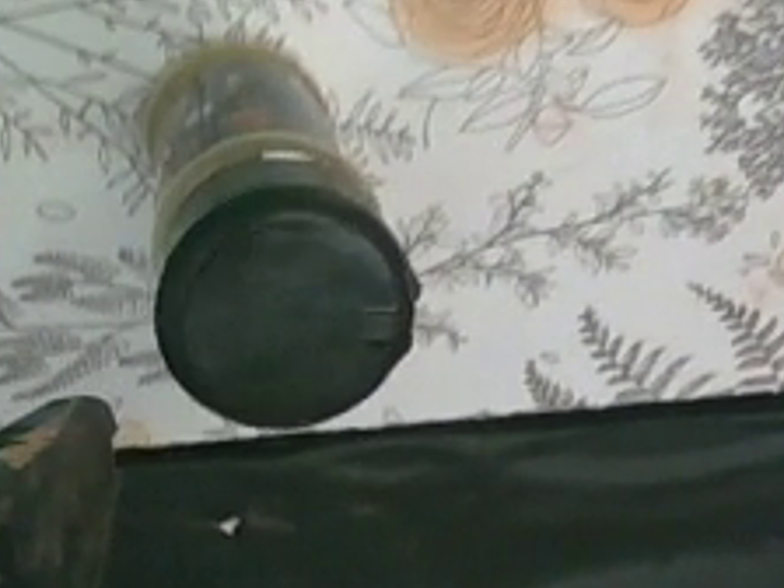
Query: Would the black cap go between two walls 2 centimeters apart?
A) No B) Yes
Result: A) No
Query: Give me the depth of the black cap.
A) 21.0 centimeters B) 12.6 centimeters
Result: A) 21.0 centimeters
